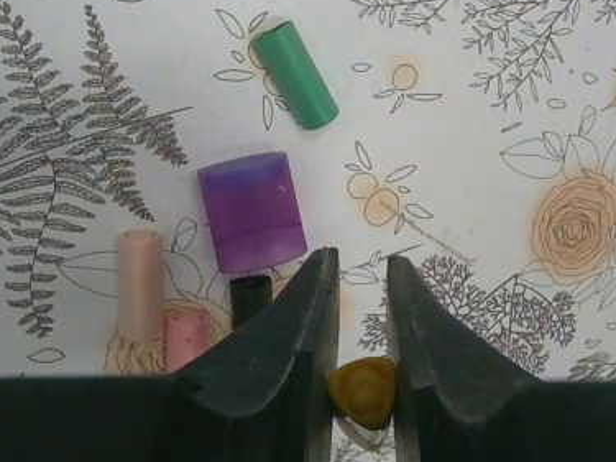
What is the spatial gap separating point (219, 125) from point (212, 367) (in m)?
0.116

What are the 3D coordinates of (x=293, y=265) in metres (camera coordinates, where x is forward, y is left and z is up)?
(0.206, 0.004, -0.011)

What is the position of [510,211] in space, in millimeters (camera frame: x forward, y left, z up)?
(219, -70, 7)

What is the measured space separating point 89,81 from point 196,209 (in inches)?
1.81

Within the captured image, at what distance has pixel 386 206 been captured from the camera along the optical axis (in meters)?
0.208

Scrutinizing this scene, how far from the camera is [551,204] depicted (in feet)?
0.730

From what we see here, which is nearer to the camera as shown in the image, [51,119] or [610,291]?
[51,119]

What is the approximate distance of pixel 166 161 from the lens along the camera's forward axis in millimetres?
188

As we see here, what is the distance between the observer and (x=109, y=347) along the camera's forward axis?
0.200m

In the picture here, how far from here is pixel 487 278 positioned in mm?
224

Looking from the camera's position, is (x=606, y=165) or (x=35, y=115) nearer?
(x=35, y=115)

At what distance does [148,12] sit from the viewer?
0.577 ft

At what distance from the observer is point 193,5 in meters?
0.178

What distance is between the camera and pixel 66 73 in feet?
0.577

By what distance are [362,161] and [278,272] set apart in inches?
1.71

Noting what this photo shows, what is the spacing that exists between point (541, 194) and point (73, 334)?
0.158 metres

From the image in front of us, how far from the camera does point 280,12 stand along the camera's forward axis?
0.184m

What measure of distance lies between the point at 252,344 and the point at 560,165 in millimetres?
164

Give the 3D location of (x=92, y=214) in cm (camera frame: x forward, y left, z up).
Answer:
(18.8, 6.0, 0.5)

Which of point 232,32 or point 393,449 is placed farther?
point 393,449

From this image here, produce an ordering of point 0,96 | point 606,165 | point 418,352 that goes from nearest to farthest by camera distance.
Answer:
point 418,352 < point 0,96 < point 606,165

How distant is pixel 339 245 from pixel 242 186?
1.64 inches

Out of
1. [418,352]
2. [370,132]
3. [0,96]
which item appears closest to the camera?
[418,352]
